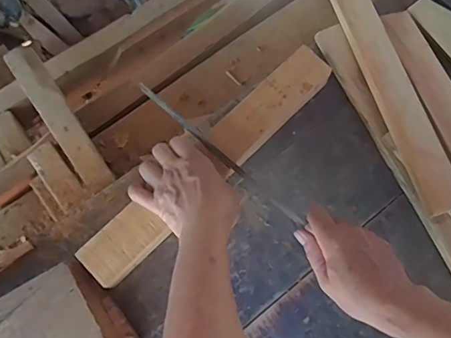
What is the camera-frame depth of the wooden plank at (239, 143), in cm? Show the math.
Opposite edges: (88, 271), (314, 52)
True span parallel to the image plane ≈ 34.0 cm
Span in the image = √((314 − 88)² + (271 − 52)²) = 315 px
Focal length ≈ 460 px
Distance = focal length × true span ÷ span in the image = 460 × 34.0 ÷ 315 = 49.7 cm
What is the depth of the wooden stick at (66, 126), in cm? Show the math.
Opposite edges: (15, 49), (102, 187)
True span parallel to the image plane ≈ 20.1 cm
Span in the image = √((102 − 15)² + (187 − 49)²) = 163 px
Distance = focal length × true span ÷ span in the image = 460 × 20.1 ÷ 163 = 56.7 cm
